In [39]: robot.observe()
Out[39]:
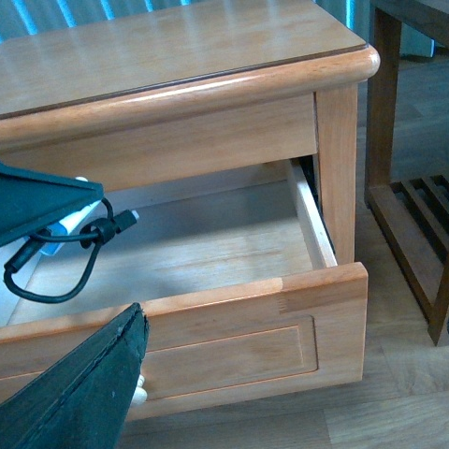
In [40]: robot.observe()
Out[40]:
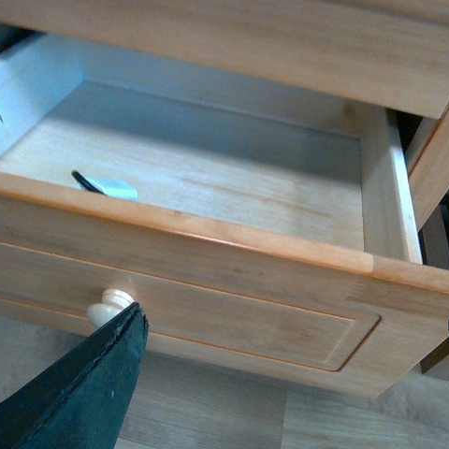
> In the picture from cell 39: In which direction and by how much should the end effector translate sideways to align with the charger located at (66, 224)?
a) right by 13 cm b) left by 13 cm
b)
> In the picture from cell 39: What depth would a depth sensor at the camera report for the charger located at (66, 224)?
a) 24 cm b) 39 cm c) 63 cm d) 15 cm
a)
